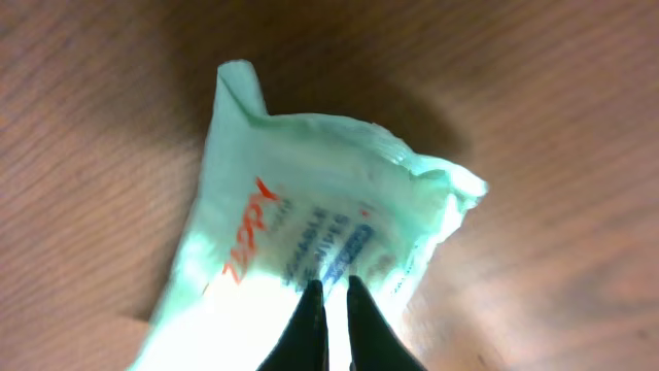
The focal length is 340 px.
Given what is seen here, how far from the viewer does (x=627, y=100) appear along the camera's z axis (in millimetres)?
104

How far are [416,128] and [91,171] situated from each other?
0.10 metres

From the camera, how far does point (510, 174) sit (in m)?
0.11

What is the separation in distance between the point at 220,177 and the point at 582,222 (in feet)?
0.43

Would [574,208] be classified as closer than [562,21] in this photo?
No

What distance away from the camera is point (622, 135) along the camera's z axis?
10.9 cm

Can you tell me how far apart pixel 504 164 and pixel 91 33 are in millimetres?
128

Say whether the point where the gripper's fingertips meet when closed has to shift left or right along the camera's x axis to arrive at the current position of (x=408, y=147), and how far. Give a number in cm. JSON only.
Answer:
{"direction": "right", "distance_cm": 2.6}

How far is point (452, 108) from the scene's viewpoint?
0.10 metres

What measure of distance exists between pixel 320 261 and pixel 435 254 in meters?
0.04

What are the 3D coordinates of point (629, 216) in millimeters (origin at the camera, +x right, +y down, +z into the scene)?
(114, 12, 124)

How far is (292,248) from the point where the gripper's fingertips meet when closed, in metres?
0.03

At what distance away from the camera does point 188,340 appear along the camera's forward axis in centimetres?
13.8

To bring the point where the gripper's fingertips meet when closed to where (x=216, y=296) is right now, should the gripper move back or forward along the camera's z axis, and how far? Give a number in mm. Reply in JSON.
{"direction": "forward", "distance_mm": 32}

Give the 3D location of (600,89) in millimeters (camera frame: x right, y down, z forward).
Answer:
(84, -29, 102)

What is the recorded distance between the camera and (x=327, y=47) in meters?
0.09

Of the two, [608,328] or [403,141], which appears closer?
[403,141]

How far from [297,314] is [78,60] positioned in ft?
0.29

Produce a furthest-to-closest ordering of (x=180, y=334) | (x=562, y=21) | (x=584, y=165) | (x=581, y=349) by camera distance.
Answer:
1. (x=581, y=349)
2. (x=180, y=334)
3. (x=584, y=165)
4. (x=562, y=21)

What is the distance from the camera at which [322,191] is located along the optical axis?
105mm

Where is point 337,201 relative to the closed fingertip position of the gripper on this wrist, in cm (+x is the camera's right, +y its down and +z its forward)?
(0.4, -2.9, 1.2)

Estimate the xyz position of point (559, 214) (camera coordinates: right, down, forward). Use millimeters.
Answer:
(86, 11, 122)

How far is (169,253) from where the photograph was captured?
11.9cm

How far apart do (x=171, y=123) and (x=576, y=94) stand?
0.12 m

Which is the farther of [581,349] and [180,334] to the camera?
[581,349]

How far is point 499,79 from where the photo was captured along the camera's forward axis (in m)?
0.10

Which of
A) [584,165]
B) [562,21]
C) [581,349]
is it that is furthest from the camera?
[581,349]
